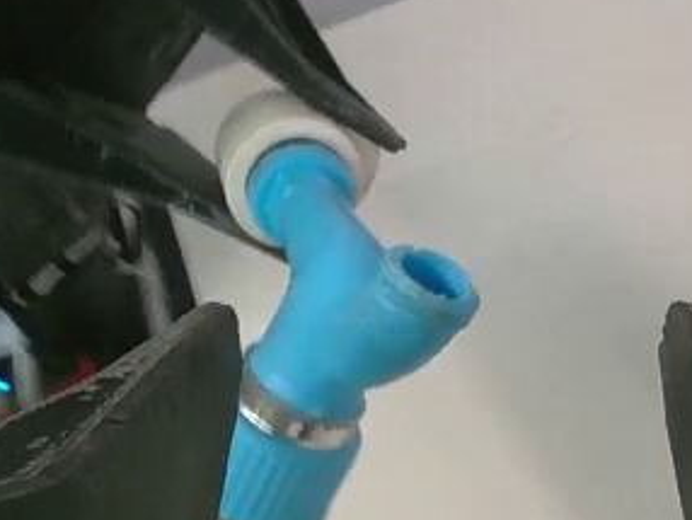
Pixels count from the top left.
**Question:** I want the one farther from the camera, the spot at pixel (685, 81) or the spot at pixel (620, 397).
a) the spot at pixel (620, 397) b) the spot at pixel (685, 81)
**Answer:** b

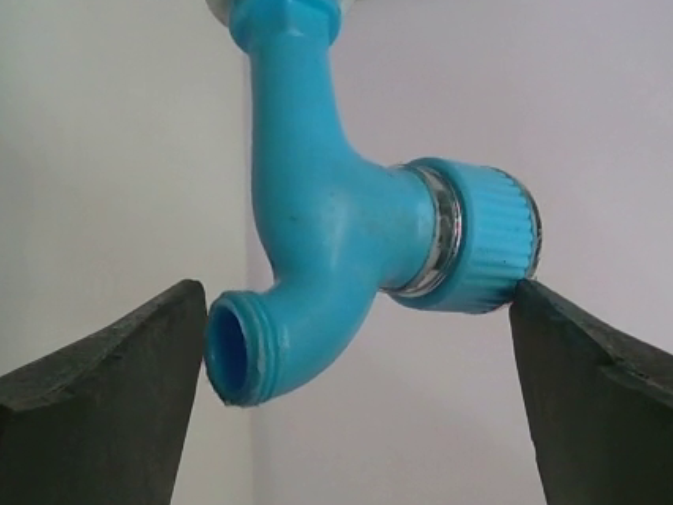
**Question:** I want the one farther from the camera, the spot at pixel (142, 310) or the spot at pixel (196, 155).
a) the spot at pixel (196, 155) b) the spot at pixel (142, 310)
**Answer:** a

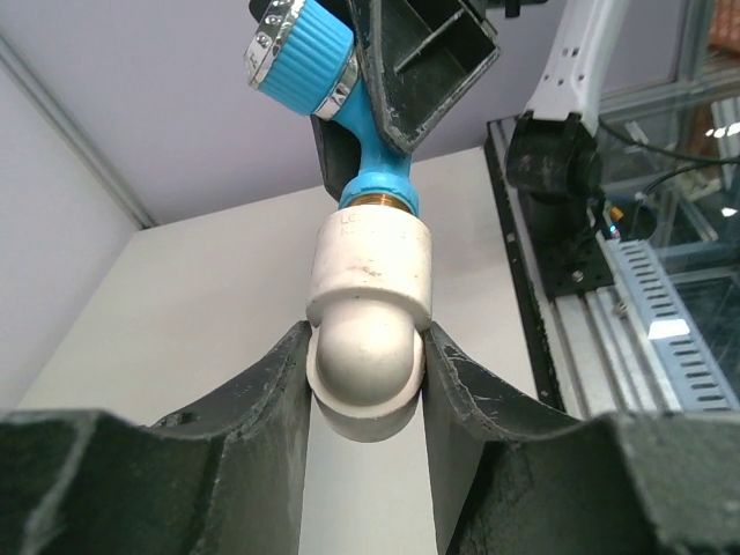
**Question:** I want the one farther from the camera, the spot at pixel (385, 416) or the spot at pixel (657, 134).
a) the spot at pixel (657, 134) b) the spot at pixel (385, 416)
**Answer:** a

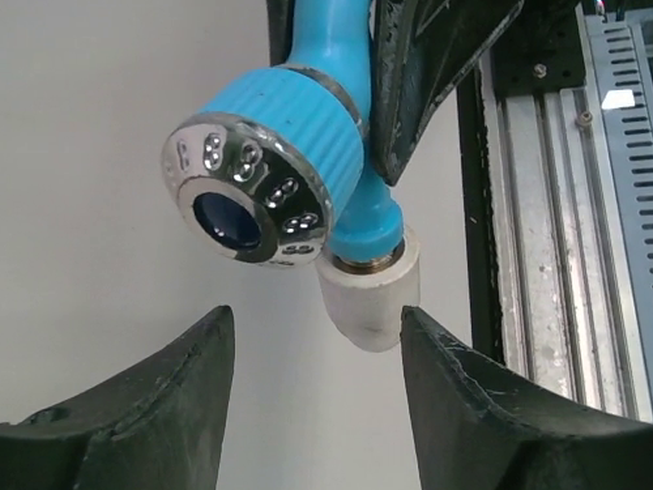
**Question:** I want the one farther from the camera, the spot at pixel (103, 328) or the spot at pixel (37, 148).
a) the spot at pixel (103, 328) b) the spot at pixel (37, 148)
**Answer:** b

